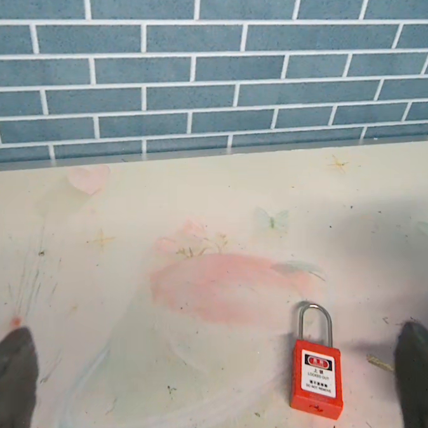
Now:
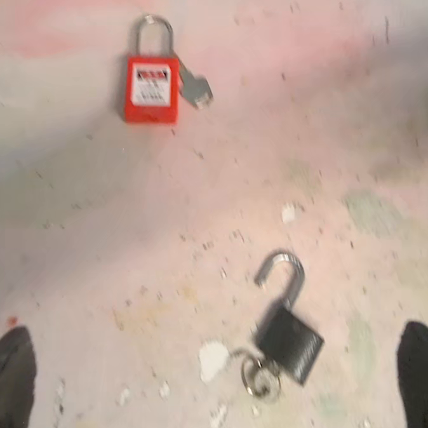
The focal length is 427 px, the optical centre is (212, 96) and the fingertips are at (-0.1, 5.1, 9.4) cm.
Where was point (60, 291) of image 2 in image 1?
out of view
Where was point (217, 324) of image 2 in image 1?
out of view
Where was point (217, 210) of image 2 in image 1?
out of view
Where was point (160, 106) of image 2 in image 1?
[326, 397]
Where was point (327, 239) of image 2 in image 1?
out of view
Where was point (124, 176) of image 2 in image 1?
out of view
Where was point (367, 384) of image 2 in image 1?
out of view
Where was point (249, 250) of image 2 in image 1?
out of view
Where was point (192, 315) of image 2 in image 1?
out of view
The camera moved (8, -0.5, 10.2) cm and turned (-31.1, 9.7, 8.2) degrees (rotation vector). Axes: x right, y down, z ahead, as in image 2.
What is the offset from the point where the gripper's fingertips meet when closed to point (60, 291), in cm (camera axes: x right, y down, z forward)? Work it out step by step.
Same point in image 1: out of view, so can't triangulate
Depth by eye ≈ 27.1 cm
Right of the camera ≈ -9.6 cm
Down from the camera ≈ 11.4 cm
Offset = (right, down, depth) - fingertips = (-9.6, 11.4, 27.1) - (-0.1, 5.1, 9.4) = (-9.5, 6.3, 17.7) cm
Would the fingertips close on that exact spot? no
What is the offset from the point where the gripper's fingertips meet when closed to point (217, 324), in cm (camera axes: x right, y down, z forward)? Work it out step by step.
Same point in image 1: out of view, so can't triangulate
Depth by eye ≈ 27.2 cm
Right of the camera ≈ 0.4 cm
Down from the camera ≈ 13.5 cm
Offset = (right, down, depth) - fingertips = (0.4, 13.5, 27.2) - (-0.1, 5.1, 9.4) = (0.5, 8.4, 17.8) cm
Would the fingertips close on that exact spot? no
